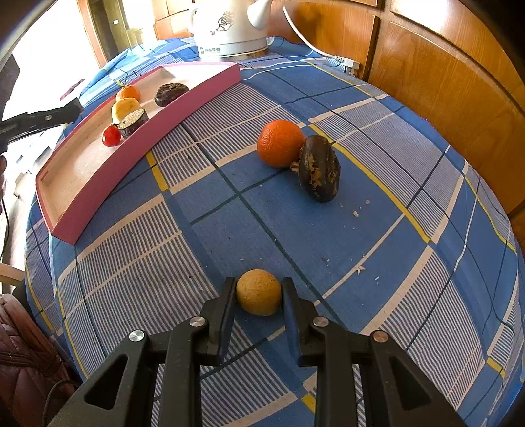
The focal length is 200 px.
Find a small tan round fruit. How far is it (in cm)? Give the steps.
Position in the image: (258, 289)
Edges: (258, 269), (258, 315)
Span in the image = 315 − 269 = 46 px
Physical span ≈ 2.6 cm
Distance = focal length × physical span / span in the image = 200 × 2.6 / 46 = 11.3 cm
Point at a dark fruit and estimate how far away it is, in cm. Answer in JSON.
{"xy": [168, 92], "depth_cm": 19.2}
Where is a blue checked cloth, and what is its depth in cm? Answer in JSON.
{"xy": [414, 252], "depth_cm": 12.7}
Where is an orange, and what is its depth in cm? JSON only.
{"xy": [281, 140], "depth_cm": 13.7}
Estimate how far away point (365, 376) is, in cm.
5.5
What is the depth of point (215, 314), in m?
0.083
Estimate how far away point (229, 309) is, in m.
0.090
